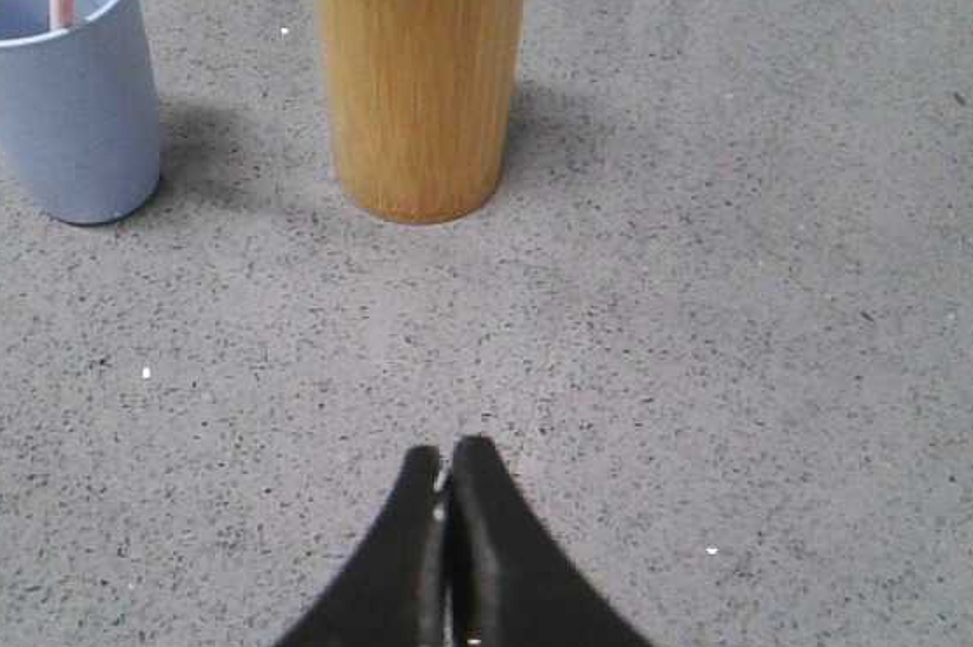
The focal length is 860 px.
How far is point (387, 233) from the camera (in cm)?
38.6
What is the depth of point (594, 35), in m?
0.487
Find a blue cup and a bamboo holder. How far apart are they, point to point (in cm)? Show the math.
Blue cup: at (62, 104), depth: about 31.7 cm
Bamboo holder: at (455, 2), depth: about 29.6 cm
Difference across the image: about 14.7 cm
Depth difference = 31.7 - 29.6 = 2.1 cm
Total distance = sqrt(difference across the image^2 + depth difference^2) = sqrt(14.7^2 + 2.1^2) = 14.8 cm
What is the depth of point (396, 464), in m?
0.315
